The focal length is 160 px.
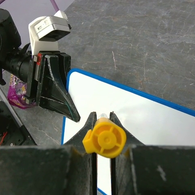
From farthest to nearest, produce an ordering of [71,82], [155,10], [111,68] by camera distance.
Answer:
1. [155,10]
2. [111,68]
3. [71,82]

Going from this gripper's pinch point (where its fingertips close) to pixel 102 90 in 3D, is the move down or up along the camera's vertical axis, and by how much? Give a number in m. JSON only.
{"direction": "up", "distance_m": 0.030}

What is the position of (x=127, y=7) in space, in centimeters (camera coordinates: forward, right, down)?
(52.3, 10.1, -30.3)

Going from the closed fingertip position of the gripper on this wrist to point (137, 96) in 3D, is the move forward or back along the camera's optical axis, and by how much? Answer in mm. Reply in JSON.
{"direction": "forward", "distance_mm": 63}

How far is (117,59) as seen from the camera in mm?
446

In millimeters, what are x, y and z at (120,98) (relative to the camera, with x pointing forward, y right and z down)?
(234, 34, 2)

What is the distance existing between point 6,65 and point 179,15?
0.449 meters

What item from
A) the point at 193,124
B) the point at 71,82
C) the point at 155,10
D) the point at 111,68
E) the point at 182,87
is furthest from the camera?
the point at 155,10

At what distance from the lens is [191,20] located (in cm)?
40.5

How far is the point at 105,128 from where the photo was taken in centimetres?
7.2

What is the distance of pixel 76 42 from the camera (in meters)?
0.545

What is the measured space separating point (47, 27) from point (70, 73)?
78 mm

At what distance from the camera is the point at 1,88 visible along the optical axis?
1.966 ft

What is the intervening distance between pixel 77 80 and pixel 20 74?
0.113 metres

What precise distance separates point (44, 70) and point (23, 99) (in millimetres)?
212

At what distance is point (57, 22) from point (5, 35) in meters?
0.095

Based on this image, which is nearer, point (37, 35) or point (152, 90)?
point (37, 35)

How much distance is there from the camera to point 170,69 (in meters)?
0.370

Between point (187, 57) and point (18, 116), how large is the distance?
0.505m

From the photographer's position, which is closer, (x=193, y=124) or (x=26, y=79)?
(x=193, y=124)

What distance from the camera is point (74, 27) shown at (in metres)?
0.587

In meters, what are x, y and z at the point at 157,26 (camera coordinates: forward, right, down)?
(0.441, 0.171, -0.202)

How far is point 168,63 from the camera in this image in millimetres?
378

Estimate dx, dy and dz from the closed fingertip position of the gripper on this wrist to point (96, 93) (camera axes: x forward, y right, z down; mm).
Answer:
(108, -7, -25)

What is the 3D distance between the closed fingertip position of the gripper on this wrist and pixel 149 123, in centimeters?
9.2

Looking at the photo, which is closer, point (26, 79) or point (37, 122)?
point (26, 79)

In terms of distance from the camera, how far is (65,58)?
29.2 centimetres
